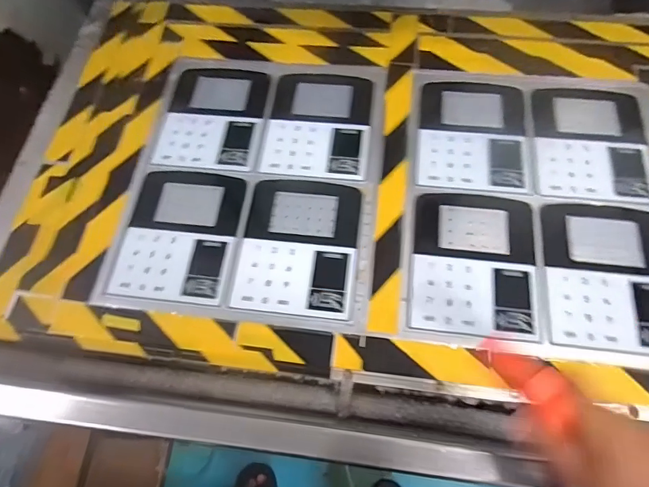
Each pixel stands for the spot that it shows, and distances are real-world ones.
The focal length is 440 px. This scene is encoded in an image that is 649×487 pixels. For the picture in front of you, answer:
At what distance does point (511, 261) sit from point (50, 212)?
0.597 meters

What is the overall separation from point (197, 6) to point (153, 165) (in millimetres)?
311

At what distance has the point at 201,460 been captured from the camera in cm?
119.3

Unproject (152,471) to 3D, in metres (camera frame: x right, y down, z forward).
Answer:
(-0.396, 0.525, 1.014)

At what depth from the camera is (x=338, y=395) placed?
48.1cm

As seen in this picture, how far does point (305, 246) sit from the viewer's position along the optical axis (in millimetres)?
551

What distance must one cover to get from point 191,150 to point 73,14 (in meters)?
0.607

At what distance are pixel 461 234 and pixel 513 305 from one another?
10.3cm

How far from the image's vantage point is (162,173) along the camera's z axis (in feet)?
1.995

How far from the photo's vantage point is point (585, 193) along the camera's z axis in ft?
1.832

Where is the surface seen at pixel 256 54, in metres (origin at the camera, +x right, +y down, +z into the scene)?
(-0.108, -0.299, 0.695)

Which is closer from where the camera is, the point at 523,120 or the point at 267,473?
the point at 523,120

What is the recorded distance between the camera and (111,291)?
0.535m

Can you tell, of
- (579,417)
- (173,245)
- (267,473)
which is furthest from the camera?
(267,473)

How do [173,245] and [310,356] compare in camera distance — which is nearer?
[310,356]

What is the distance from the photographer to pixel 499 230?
54.6cm

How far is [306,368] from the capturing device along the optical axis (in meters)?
0.494

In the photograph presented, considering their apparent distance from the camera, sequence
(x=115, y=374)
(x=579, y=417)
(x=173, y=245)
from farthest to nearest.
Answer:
(x=173, y=245) → (x=115, y=374) → (x=579, y=417)

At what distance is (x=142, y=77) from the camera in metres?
0.679

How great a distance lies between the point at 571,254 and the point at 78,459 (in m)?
0.783

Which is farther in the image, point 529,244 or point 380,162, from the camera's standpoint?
point 380,162

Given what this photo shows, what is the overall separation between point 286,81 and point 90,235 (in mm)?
354

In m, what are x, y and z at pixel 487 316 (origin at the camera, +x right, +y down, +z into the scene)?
(0.185, 0.083, 0.501)
